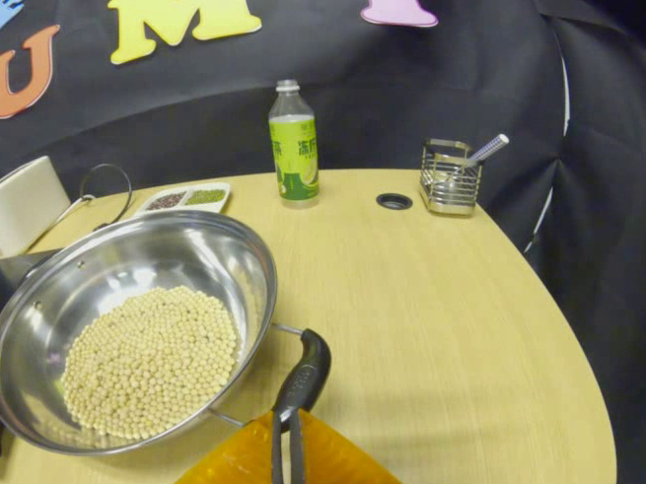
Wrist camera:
Q1. Where along the depth axis is the utensil located at (451,177), counting from the camera? Answer in a sentence.
A1. The utensil located at (451,177) has a depth from the camera of 41.9 cm.

Q2. How far away does the green label located at (294,143) sit from the point where this was shot? Answer in a sentence.
A2. Relative to the camera, the green label located at (294,143) sits at a depth of 41.0 cm.

Q3. dist the white toaster-like box located at (17,207) to the utensil located at (451,177)? Answer in a sentence.
A3. Taking depth into account, the white toaster-like box located at (17,207) and the utensil located at (451,177) are 74.3 cm apart.

Q4. distance camera the pale wooden round table located at (436,345)
Answer in a sentence.
A4. Relative to the camera, the pale wooden round table located at (436,345) sits at a depth of 24.7 cm.

Q5. distance from the pale wooden round table located at (436,345) to the shiny steel pot located at (61,315)? Reply in plain English.
A5. Straight-line distance, the pale wooden round table located at (436,345) to the shiny steel pot located at (61,315): 37.4 cm.

Q6. What depth would a depth sensor at the camera report for the shiny steel pot located at (61,315)? Answer in a sentence.
A6. The z-distance from the camera to the shiny steel pot located at (61,315) is 24.2 cm.

Q7. Depth to point (381,234), please. Answer in a sentence.
A7. Point (381,234) has a depth from the camera of 40.6 cm.

Q8. which of point (134,405) and the white toaster-like box located at (17,207) does the camera see from farther away
Answer in a sentence.
A8. Between point (134,405) and the white toaster-like box located at (17,207), the object deeper in the scene is the white toaster-like box located at (17,207).

